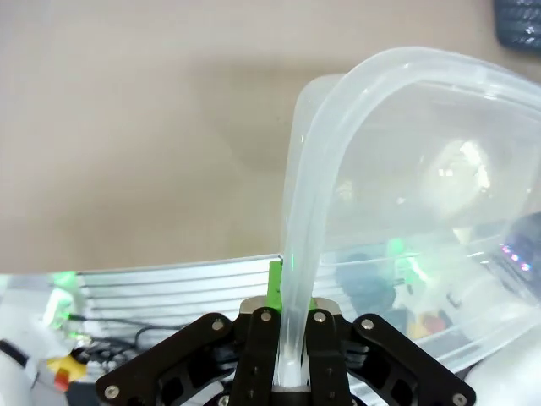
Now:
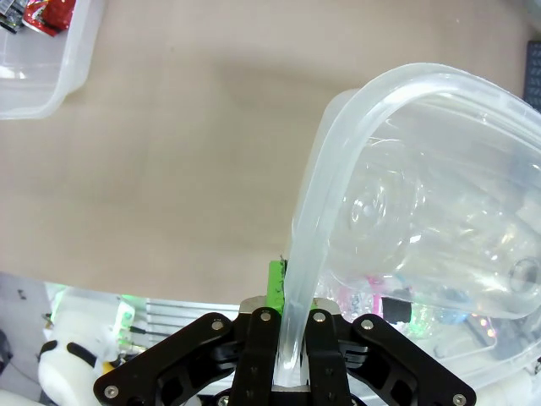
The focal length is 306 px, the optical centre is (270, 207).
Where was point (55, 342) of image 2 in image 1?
out of view
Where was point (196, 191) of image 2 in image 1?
[27, 129]
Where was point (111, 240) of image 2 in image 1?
out of view
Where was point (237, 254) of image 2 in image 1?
[94, 197]
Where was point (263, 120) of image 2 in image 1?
[70, 18]
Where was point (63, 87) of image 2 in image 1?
out of view
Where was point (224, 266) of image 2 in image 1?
[87, 217]
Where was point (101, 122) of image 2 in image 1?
out of view
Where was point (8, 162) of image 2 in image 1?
out of view
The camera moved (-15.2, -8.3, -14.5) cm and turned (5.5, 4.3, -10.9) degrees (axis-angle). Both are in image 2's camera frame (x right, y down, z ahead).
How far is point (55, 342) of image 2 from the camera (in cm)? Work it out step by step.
Match in image 1: out of view, so can't triangulate
Depth by eye ≈ 38.5 cm
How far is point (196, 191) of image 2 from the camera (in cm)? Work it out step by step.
Match in image 1: (27, 129)
Lens distortion: too large to triangulate
Depth by eye ≈ 36.4 cm
